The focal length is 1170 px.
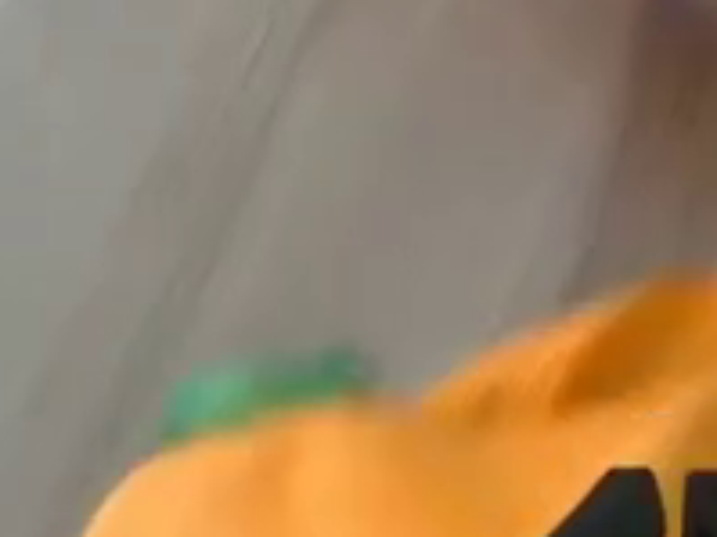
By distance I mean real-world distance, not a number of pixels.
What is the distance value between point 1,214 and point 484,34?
119mm

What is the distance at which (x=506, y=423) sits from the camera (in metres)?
0.242

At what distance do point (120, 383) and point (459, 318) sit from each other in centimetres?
7.8

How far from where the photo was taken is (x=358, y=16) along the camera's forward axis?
0.952 feet

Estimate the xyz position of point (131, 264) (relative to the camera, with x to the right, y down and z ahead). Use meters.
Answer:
(-0.050, 0.000, 0.280)

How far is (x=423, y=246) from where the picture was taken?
27.9 cm

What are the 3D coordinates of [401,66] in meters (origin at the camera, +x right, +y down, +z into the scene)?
(0.012, -0.049, 0.287)

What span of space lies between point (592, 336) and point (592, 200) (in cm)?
3.9

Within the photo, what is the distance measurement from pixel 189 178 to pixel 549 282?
0.286 feet

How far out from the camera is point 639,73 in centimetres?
28.5

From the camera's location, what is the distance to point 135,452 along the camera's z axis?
0.272m

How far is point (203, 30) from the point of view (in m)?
0.291

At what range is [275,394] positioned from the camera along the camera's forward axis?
26.5cm

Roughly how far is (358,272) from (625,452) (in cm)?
8.6

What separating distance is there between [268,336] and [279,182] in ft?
0.120

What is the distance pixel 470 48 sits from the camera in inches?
11.32

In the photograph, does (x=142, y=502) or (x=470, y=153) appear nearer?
(x=142, y=502)

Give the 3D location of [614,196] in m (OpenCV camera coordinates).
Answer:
(0.062, -0.018, 0.279)

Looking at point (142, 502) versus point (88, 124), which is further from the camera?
point (88, 124)

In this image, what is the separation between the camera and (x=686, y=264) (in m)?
0.275
